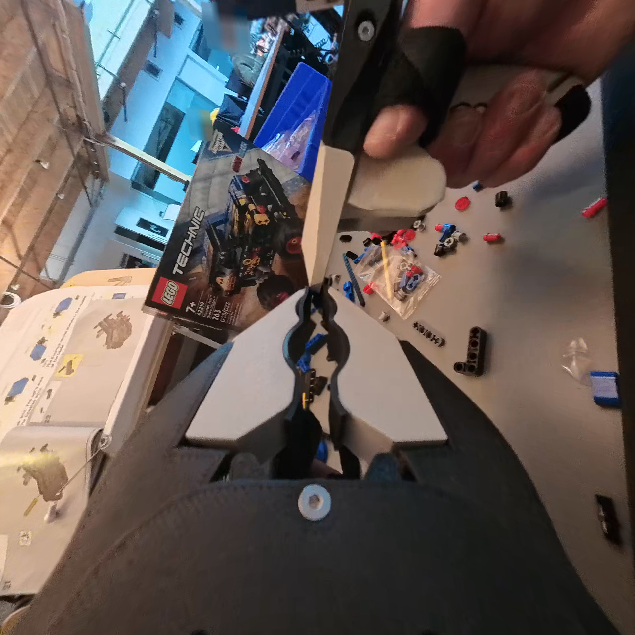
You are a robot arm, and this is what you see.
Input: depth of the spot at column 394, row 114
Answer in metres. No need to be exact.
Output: About 0.10 m
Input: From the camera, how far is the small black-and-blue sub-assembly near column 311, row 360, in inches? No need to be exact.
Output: About 13 in
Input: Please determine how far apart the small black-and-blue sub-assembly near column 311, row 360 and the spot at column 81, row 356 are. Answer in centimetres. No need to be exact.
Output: About 33 cm
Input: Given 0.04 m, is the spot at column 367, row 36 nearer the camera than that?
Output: No
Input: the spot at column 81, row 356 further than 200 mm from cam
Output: Yes
